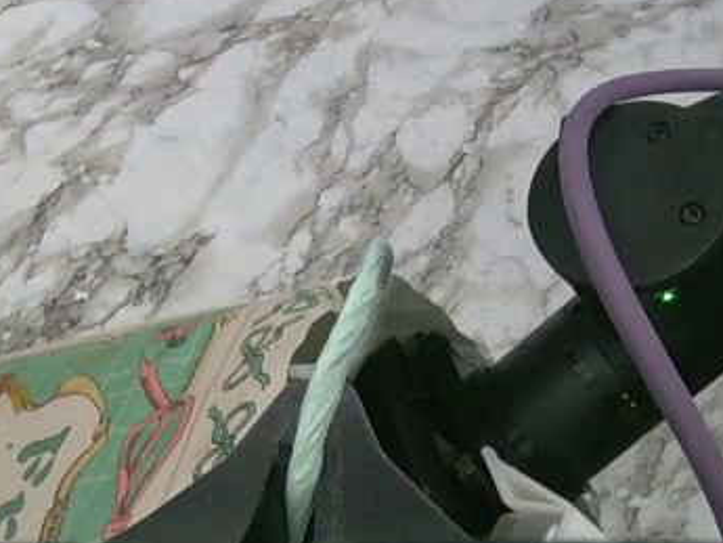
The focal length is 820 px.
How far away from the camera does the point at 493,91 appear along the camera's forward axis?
0.612m

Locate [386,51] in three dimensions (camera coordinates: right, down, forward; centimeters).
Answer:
(1.9, -16.4, 62.1)

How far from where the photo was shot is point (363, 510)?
0.285ft

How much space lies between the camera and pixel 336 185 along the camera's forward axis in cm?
56.0

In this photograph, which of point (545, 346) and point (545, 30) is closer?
point (545, 346)

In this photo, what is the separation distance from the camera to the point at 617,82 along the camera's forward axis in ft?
0.784

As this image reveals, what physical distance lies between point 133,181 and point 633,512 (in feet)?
1.235

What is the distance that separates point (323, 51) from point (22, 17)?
224 mm

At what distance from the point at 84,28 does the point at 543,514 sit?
50.7 cm

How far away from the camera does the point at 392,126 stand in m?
0.588

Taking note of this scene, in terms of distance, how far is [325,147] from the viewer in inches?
22.62

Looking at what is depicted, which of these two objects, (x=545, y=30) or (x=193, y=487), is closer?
(x=193, y=487)

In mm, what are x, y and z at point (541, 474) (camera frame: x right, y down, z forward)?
(64, 73, 291)

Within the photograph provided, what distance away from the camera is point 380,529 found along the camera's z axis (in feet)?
0.266

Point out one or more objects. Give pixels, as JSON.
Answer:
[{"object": "paper bag", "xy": [53, 447]}]

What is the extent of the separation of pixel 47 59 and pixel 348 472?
56.8 cm

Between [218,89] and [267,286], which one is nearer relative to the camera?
[267,286]

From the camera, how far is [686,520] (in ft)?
1.549
